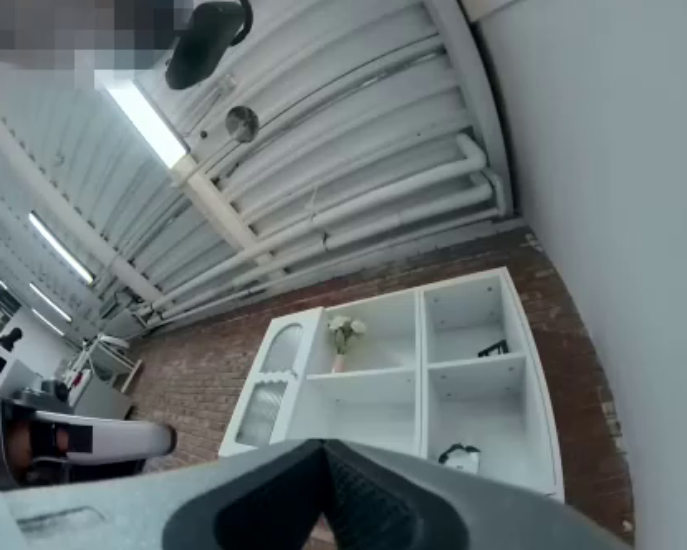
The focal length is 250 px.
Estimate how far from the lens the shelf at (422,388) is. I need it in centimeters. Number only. 59.3
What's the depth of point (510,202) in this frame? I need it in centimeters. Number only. 139.0
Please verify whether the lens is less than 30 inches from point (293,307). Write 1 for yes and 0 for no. 0
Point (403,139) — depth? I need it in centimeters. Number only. 151.1
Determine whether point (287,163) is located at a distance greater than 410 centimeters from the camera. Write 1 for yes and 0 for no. 0
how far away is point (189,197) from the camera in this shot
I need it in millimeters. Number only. 1833
